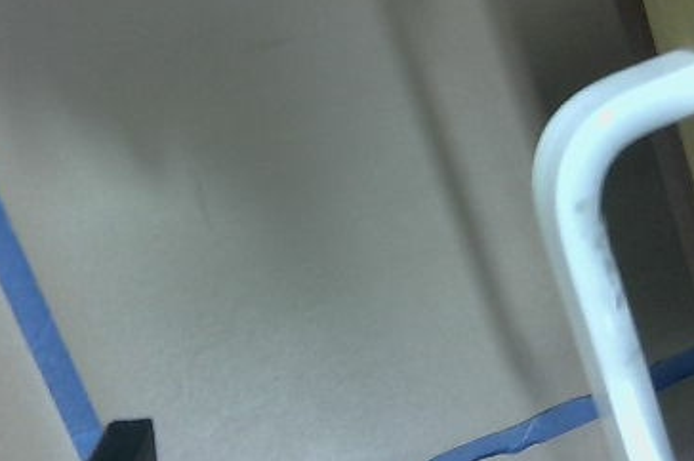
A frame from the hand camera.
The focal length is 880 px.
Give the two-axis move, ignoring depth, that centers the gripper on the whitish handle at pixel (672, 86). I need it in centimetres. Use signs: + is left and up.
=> (-3.9, 6.4)
